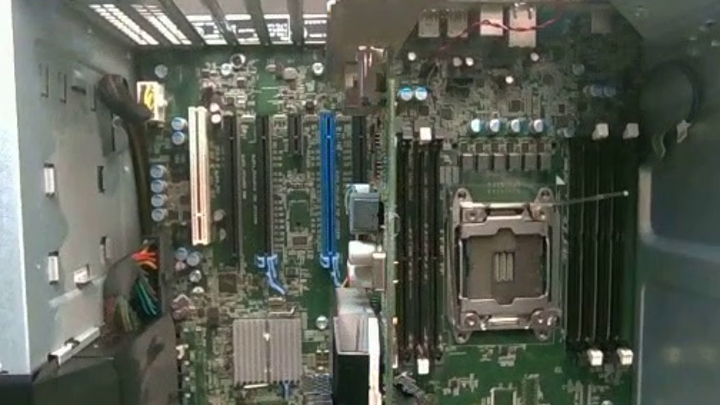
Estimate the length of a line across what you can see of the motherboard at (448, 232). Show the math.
Physical size ≈ 31.1 cm
Edge pixels: (162, 232), (633, 232)
Size in pixels = 633 - 162 = 471 px
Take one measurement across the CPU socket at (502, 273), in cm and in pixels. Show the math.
Physical size ≈ 8.3 cm
Edge pixels: (500, 203), (504, 329)
Size in pixels = √((504 - 500)² + (329 - 203)²) = 126 px
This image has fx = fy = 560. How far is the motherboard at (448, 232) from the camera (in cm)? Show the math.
Depth = focal length × physical size / size in pixels = 560 × 31.1 / 471 = 37.0 cm
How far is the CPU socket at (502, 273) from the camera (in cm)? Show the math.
Depth = focal length × physical size / size in pixels = 560 × 8.3 / 126 = 36.9 cm
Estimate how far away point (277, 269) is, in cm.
36.9
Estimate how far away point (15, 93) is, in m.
0.216
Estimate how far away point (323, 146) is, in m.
0.359
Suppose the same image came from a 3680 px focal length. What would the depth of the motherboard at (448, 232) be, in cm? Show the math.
Depth = focal length × physical size / size in pixels = 3680 × 31.1 / 471 = 243.0 cm
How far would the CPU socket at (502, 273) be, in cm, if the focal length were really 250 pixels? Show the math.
Depth = focal length × physical size / size in pixels = 250 × 8.3 / 126 = 16.5 cm
